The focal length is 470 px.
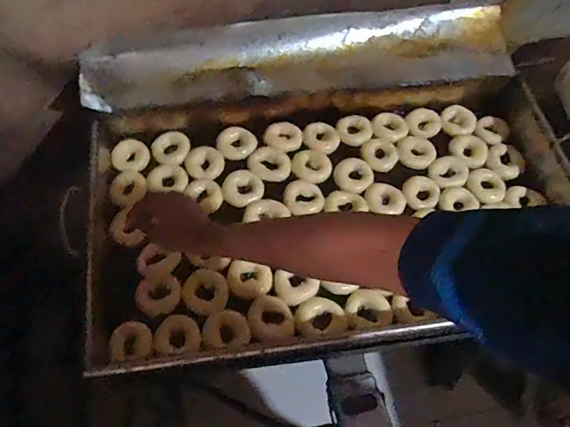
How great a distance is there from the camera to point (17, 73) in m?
0.82

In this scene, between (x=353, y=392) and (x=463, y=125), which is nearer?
(x=353, y=392)

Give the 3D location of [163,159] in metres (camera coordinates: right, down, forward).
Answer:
(-0.235, -0.104, 0.887)

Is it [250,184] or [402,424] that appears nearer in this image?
[250,184]

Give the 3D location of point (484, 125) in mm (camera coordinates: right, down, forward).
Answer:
(407, -181, 988)

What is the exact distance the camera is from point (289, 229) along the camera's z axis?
1.853 ft

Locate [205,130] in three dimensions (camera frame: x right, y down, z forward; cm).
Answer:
(-16.0, -16.7, 93.4)

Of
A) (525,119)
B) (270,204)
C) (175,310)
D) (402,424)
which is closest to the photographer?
(175,310)

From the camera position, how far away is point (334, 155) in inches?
37.24

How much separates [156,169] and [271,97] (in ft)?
0.87

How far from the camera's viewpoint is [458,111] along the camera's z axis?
996 mm

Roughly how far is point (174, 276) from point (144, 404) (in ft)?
2.10

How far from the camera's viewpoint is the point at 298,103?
3.086ft

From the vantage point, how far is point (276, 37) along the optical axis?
887 millimetres

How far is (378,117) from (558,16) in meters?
0.45

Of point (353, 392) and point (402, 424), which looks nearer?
point (353, 392)

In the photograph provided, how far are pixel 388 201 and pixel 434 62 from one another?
30.9 cm

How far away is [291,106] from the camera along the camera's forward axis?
94.5cm

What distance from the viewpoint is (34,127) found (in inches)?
35.27

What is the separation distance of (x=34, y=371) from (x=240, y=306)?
65.0cm

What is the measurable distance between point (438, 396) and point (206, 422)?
75.1cm

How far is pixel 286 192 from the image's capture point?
893 millimetres

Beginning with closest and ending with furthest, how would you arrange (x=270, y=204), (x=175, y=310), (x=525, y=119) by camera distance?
(x=175, y=310), (x=270, y=204), (x=525, y=119)
